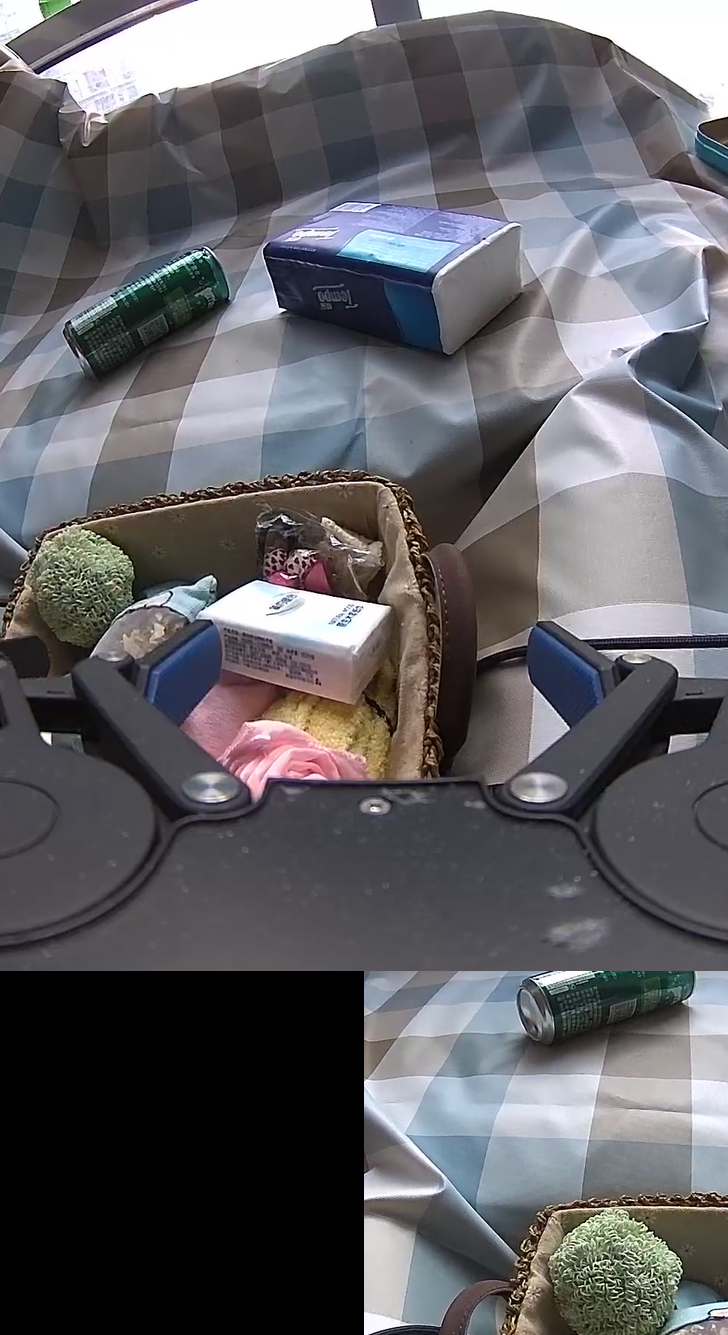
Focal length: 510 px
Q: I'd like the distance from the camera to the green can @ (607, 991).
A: ~0.374 m.
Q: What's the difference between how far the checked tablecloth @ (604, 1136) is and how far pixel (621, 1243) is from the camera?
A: ~0.089 m.
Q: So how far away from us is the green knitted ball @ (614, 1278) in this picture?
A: ~0.216 m.
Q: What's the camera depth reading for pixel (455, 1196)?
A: ~0.283 m.
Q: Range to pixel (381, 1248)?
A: ~0.255 m.
